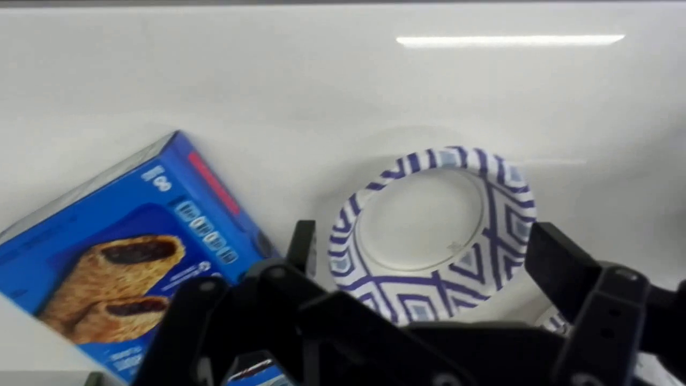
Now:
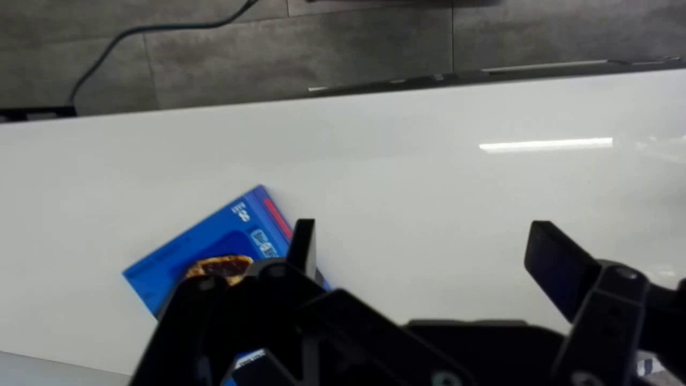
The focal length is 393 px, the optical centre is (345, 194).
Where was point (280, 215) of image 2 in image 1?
[212, 175]
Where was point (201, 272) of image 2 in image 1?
[102, 259]
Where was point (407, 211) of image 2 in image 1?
[375, 164]
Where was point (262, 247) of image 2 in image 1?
[193, 224]
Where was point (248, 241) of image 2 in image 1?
[171, 217]
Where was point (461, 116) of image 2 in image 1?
[455, 47]
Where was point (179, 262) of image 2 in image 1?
[65, 248]
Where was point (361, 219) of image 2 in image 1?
[318, 174]
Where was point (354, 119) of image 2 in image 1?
[315, 43]
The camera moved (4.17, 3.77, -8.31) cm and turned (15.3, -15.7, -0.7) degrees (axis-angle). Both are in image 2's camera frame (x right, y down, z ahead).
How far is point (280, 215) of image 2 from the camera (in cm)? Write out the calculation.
In image 1: (212, 175)
Lens distortion: small
Corrected for the turn = (212, 175) rotated by (-15.3, 15.7, 0.7) degrees = (323, 279)
Shift in y = 279 - 215 = 64 px
Pixels from centre = 279 - 194 = 85 px
Depth = (focal length * move down - pixels from centre * move ahead) / shift = (393 * 3.77 - 85 * (-8.31)) / 64 = (1481.61 - (-706.35)) / 64 = 2187.96 / 64 = 34.2 cm
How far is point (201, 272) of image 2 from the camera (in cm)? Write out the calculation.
In image 1: (102, 259)
Lens distortion: small
Corrected for the turn = (102, 259) rotated by (-15.3, 15.7, 0.7) degrees = (219, 357)
Shift in y = 357 - 272 = 85 px
Pixels from centre = 357 - 194 = 163 px
Depth = (focal length * move down - pixels from centre * move ahead) / shift = (393 * 3.77 - 163 * (-8.31)) / 85 = (1481.61 - (-1354.53)) / 85 = 2836.14 / 85 = 33.4 cm
